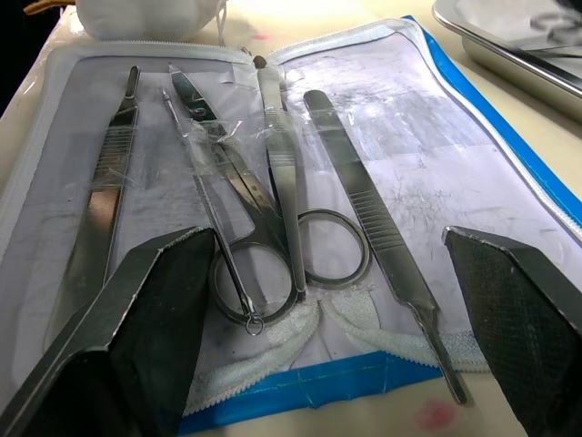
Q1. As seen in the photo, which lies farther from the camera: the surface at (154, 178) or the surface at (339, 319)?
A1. the surface at (154, 178)

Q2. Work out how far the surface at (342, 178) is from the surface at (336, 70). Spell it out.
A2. seven centimetres

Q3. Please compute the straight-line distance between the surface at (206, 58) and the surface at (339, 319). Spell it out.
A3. fourteen centimetres

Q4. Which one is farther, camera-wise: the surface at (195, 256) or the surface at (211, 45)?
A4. the surface at (211, 45)

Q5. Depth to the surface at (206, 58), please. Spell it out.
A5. seventeen centimetres

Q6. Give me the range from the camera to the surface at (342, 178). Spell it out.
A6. twelve centimetres

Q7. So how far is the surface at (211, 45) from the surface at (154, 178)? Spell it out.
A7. nine centimetres

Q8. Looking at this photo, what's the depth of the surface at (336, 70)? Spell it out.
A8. seventeen centimetres

